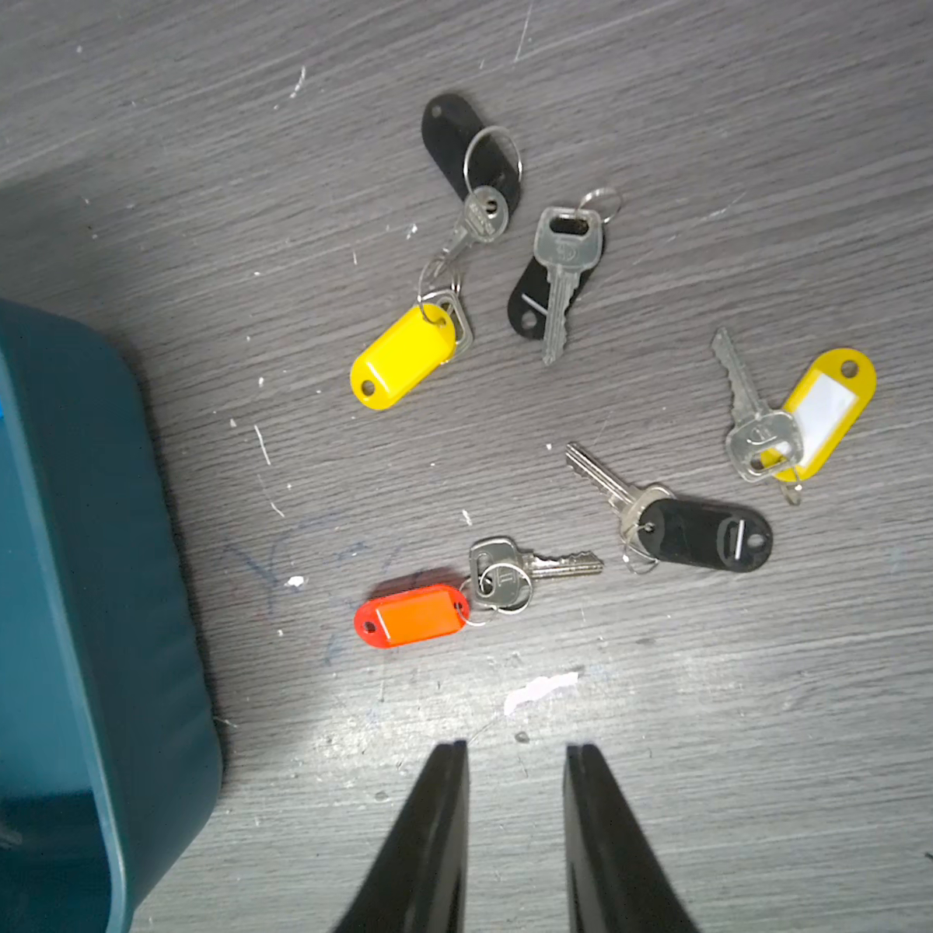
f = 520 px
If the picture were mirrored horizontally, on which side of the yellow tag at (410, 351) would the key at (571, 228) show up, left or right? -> left
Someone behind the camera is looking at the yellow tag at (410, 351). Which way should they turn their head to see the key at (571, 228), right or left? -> right
